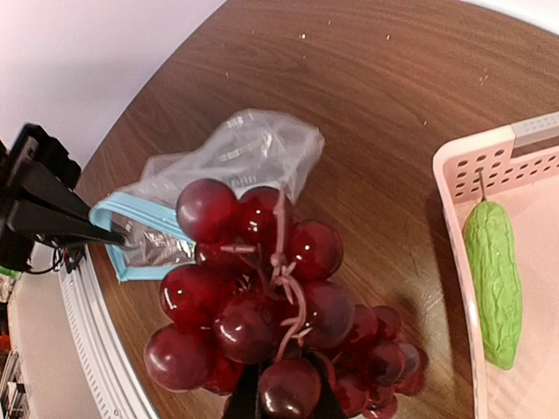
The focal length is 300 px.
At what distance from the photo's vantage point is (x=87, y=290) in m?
0.43

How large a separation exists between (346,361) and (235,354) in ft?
0.15

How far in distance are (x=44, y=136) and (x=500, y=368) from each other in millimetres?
386

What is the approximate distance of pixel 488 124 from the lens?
0.785ft

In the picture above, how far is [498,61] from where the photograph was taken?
0.25 m

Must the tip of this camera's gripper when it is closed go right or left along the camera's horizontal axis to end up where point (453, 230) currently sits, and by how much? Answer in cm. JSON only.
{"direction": "right", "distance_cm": 9.7}

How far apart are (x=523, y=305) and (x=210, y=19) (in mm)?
776

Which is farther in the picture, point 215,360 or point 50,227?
point 50,227

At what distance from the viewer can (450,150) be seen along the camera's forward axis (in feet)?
0.56

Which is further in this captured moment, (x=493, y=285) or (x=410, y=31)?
(x=410, y=31)

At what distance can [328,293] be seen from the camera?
82 millimetres

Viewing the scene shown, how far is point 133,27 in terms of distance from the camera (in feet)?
1.80

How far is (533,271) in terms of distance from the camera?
7.05 inches

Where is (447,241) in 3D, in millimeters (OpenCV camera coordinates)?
(140, 29, 226)

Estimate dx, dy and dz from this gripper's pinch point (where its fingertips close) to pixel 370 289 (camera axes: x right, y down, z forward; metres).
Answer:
(0.074, 0.016, 0.151)

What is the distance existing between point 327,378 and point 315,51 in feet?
1.37

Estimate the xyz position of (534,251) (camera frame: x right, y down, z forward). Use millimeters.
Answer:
(209, 37, 183)

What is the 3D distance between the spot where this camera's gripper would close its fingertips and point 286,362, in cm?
3.2

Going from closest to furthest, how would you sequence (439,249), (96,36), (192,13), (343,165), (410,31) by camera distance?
(439,249) → (343,165) → (410,31) → (96,36) → (192,13)

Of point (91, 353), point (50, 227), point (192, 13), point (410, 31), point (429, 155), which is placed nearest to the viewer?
point (50, 227)

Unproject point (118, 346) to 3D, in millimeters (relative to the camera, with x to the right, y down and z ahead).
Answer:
(-242, 203, 355)

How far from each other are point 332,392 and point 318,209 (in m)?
0.23

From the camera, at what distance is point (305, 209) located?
0.30 metres

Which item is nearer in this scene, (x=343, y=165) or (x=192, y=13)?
(x=343, y=165)

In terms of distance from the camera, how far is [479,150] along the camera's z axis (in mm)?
163

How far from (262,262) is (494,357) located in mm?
193

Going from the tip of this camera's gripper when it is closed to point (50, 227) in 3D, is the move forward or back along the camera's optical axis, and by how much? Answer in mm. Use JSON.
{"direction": "forward", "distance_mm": 52}
